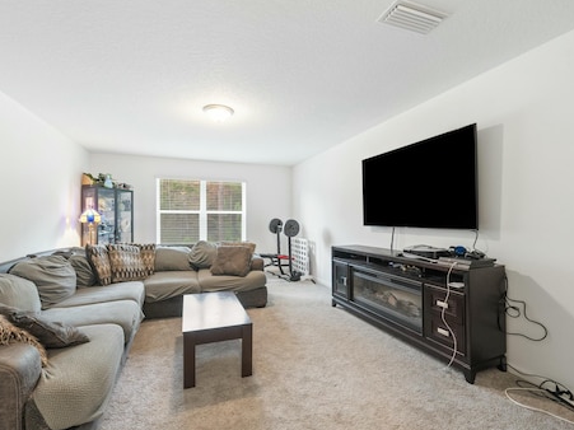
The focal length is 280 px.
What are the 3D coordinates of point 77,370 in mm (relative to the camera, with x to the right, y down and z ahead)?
(-1029, 766, 1334)

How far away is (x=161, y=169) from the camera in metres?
5.44

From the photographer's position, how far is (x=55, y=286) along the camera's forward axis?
2445mm

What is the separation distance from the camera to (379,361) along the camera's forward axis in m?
2.25

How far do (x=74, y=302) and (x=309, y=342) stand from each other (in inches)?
85.0

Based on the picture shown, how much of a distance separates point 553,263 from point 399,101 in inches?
75.6

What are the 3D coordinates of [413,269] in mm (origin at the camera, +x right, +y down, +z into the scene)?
(1136, 493, 2497)

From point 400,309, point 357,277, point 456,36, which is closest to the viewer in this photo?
point 456,36

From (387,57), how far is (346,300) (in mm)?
2577

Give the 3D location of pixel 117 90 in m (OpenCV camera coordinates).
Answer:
(-1.56, -1.14, 2.57)

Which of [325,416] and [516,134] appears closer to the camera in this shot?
[325,416]

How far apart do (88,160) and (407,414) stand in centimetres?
577

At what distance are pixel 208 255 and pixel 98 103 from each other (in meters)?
2.24

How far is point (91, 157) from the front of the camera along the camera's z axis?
497 centimetres

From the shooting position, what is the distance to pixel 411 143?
3.06 m

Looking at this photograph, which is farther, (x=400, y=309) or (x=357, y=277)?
(x=357, y=277)

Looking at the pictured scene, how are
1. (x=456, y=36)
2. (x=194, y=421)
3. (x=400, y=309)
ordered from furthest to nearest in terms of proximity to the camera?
(x=400, y=309)
(x=456, y=36)
(x=194, y=421)

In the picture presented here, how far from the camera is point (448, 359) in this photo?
82.9 inches

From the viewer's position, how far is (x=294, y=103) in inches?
115

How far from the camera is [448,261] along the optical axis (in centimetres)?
215

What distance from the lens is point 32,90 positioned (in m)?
2.57

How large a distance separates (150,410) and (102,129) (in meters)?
3.48

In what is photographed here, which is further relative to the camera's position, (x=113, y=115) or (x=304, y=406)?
(x=113, y=115)
